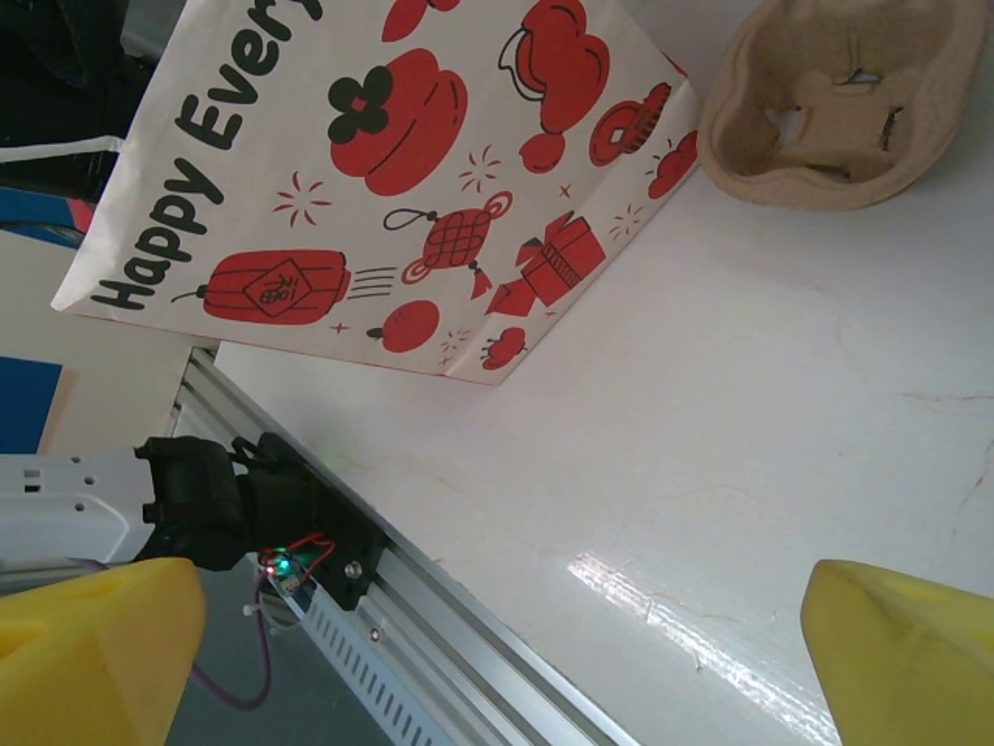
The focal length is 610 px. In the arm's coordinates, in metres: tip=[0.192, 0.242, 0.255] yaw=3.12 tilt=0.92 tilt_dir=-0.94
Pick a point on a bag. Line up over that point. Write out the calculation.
Bag: at (378, 182)
Going straight down, the gripper lands at: (829, 538)
Gap right in the picture ≈ -0.116 m
Gap up in the picture ≈ 0.141 m
Picture right, in the arm's axes = (cos(yaw), sin(yaw)) = (cos(3.12), sin(3.12)) = (-1.000, 0.022)
Picture up, in the arm's axes = (-sin(yaw), cos(yaw)) = (-0.022, -1.000)
Move = gap right × picture right + gap up × picture up = -0.116 × (-1.000, 0.022) + 0.141 × (-0.022, -1.000) = (0.113, -0.144) m
Goal = tip + move = (0.192, 0.242) + (0.113, -0.144) = (0.305, 0.098) m
Distance to move = √(0.113² + (-0.144)²) = 0.183 m
Lined up before the move (within 0.02 m)? 0.183 ≥ 0.02, so no
